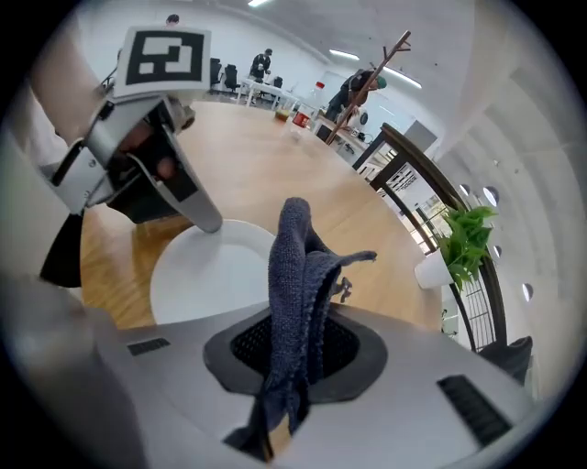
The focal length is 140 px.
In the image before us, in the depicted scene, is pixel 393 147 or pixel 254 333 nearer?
pixel 254 333

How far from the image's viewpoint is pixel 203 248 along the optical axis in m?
0.132

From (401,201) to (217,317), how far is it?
2.599 ft

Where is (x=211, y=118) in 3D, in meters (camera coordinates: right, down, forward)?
(-0.254, -0.344, 0.306)

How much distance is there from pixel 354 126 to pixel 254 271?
1.955 m

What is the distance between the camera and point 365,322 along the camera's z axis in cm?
6.6

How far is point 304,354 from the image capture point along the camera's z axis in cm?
6.5

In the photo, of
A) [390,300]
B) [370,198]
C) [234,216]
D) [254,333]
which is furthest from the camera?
[370,198]

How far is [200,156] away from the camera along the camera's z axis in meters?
0.210

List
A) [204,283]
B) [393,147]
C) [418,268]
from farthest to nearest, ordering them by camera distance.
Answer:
[393,147] → [418,268] → [204,283]

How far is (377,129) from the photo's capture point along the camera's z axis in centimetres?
361.9

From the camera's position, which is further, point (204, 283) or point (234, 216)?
point (234, 216)

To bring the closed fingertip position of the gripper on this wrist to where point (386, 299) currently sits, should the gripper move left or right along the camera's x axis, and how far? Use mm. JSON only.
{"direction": "right", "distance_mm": 176}

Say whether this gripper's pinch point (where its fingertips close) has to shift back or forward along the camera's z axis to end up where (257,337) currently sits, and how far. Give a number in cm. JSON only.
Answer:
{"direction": "back", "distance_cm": 3.9}

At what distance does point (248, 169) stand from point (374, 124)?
5.591 meters

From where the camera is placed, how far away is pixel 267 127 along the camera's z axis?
416mm

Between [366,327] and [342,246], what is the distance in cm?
18.8

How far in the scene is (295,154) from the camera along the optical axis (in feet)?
1.224

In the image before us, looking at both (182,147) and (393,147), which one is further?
(393,147)

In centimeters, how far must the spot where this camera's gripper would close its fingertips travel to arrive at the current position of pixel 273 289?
3.5

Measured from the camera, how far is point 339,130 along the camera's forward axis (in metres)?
1.299

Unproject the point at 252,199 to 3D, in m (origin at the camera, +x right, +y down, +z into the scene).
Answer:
(-0.069, -0.054, 0.210)

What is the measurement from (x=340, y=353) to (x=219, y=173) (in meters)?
0.273

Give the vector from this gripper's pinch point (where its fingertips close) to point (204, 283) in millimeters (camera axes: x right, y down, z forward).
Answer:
(-84, -3, 13)

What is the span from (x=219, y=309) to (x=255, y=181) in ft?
0.670

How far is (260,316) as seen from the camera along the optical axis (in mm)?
75

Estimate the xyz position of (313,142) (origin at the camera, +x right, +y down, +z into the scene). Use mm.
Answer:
(71, -383, 521)
